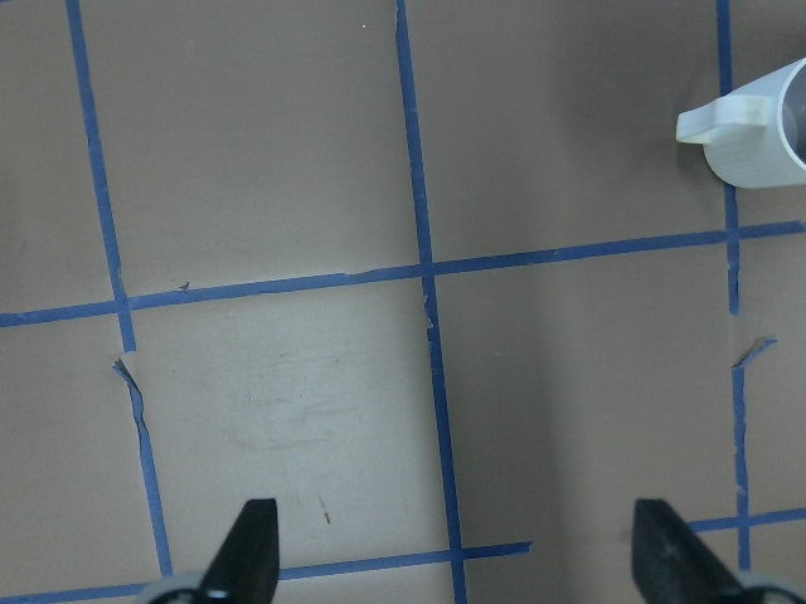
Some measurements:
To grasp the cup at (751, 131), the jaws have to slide right.
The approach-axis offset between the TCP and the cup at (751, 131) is 0.22 m.
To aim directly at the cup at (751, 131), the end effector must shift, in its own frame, up.
